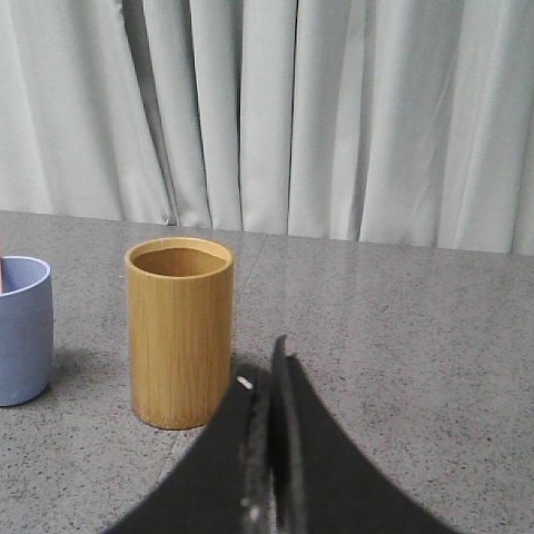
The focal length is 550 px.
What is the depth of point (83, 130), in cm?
83.1
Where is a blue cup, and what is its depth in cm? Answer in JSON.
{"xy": [2, 333], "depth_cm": 41.1}
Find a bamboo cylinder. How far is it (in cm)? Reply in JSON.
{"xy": [170, 358], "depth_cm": 40.2}
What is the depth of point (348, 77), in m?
0.77
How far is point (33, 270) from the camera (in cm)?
46.1
